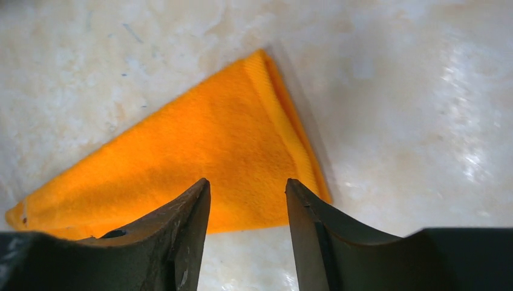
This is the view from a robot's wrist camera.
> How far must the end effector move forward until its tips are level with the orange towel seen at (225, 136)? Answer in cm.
5.8 cm forward.
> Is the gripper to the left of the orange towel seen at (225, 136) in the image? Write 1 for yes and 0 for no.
0
